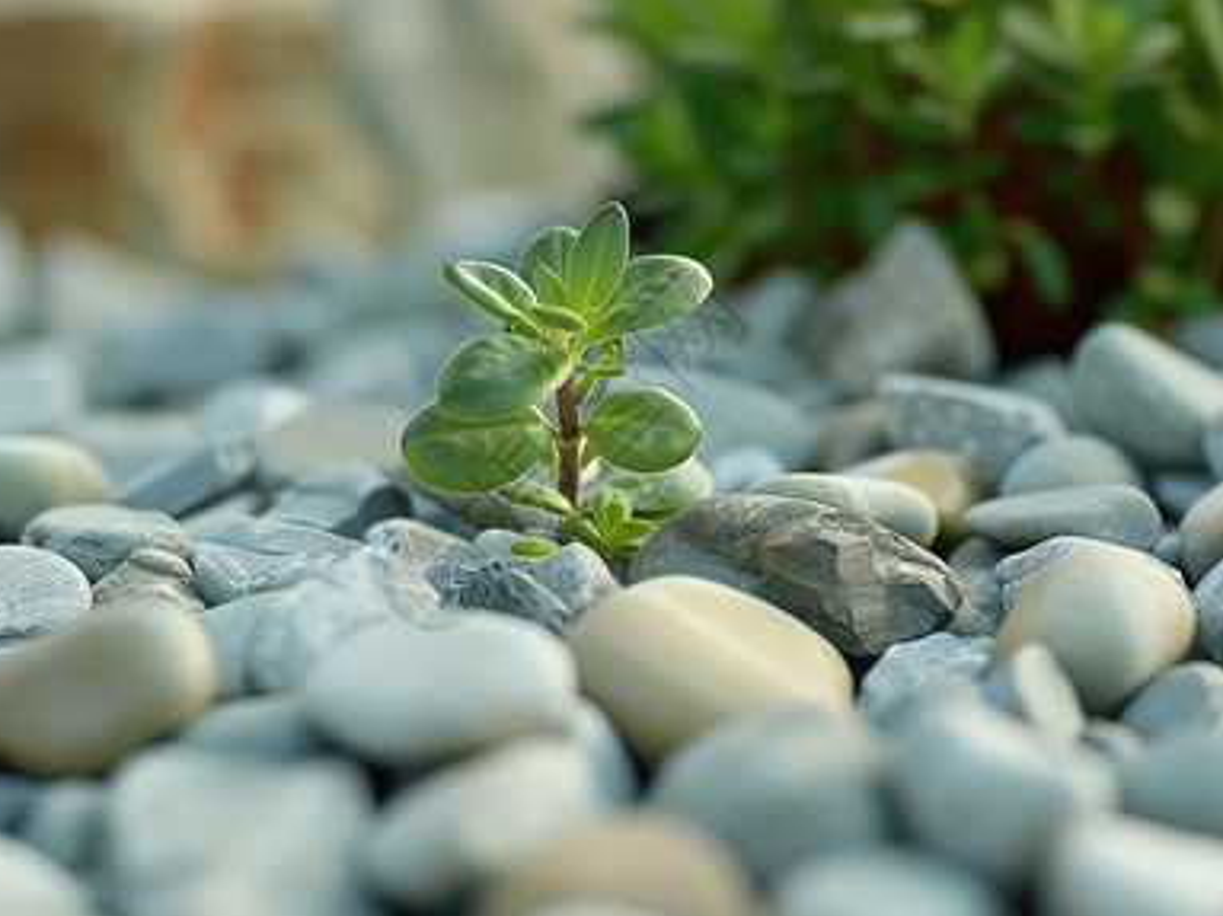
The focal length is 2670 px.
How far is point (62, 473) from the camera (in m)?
0.546
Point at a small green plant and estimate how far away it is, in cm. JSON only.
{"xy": [563, 387], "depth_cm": 47.1}
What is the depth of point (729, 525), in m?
0.472
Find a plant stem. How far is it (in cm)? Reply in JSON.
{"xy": [569, 442], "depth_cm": 47.7}
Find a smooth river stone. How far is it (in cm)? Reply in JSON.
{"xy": [697, 662], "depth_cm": 41.7}
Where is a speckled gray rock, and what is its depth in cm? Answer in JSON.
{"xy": [439, 687], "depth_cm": 38.9}
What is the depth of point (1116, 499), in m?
0.499
